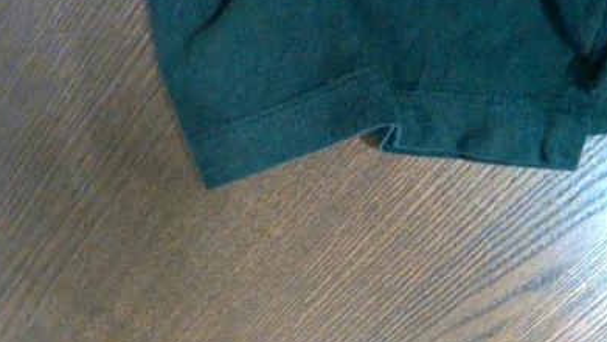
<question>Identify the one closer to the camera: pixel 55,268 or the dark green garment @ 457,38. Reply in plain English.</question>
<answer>Depth-wise, of pixel 55,268 and the dark green garment @ 457,38, the nearer is the dark green garment @ 457,38.</answer>
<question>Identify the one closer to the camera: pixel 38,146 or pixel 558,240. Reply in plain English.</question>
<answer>Depth-wise, of pixel 38,146 and pixel 558,240, the nearer is pixel 558,240.</answer>
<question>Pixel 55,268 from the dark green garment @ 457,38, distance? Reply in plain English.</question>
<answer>Straight-line distance, pixel 55,268 to the dark green garment @ 457,38: 21.3 centimetres.</answer>
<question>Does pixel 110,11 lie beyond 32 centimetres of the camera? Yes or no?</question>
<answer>No</answer>
